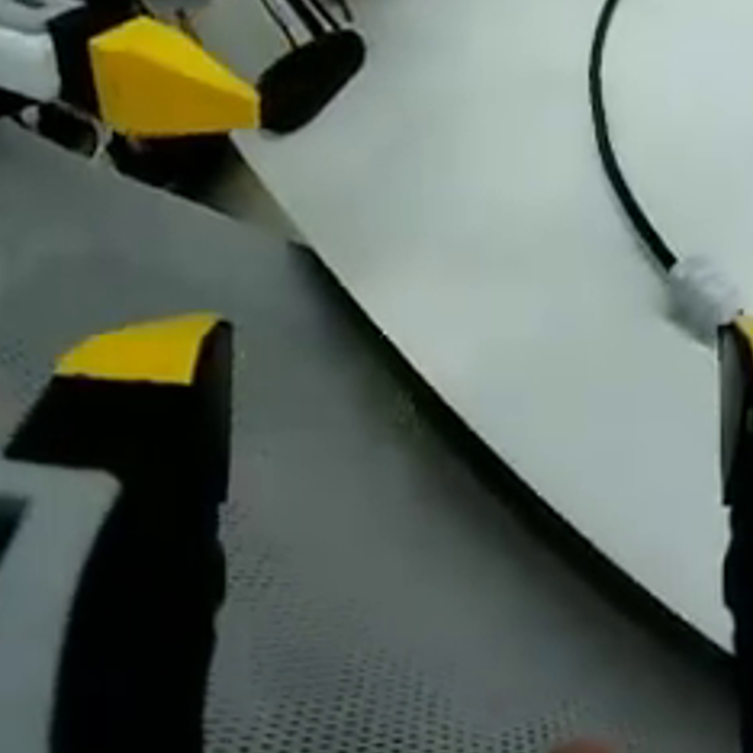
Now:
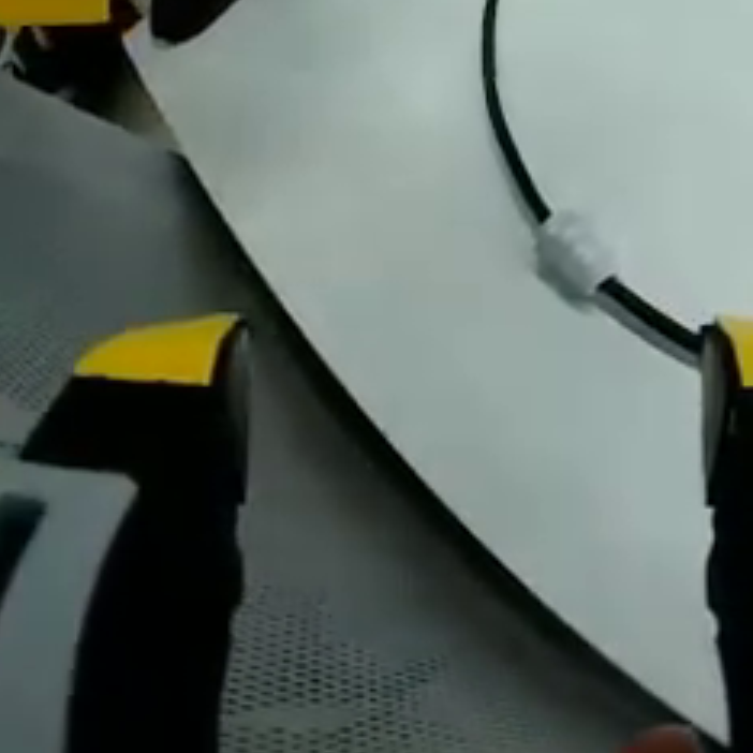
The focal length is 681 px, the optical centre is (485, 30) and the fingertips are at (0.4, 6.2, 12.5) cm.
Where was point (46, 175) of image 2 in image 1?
[158, 265]
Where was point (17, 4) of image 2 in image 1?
[153, 116]
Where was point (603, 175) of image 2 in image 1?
[724, 218]
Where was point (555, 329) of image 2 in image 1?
[684, 368]
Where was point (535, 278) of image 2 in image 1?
[665, 321]
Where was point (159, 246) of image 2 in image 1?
[292, 332]
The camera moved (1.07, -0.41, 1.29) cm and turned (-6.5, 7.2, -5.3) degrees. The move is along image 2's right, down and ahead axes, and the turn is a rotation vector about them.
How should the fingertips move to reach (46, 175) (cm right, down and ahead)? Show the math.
Same point in image 1: (158, 265)
Lens distortion: too large to triangulate
Depth by eye ≈ 27.4 cm
Right of the camera ≈ -21.2 cm
Down from the camera ≈ 7.0 cm
From the fingertips = (right, down, depth) − fingertips = (-21.2, 7.0, 27.4) − (0.4, 6.2, 12.5) = (-21.6, 0.8, 14.9) cm
Between the fingers? no
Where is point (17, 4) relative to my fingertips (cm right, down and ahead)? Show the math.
Same point in image 1: (153, 116)
Lens distortion: too large to triangulate
Depth by eye ≈ 14.9 cm
Right of the camera ≈ -12.4 cm
Down from the camera ≈ -0.7 cm
From the fingertips = (right, down, depth) − fingertips = (-12.4, -0.7, 14.9) − (0.4, 6.2, 12.5) = (-12.8, -6.9, 2.4) cm
Between the fingers? no
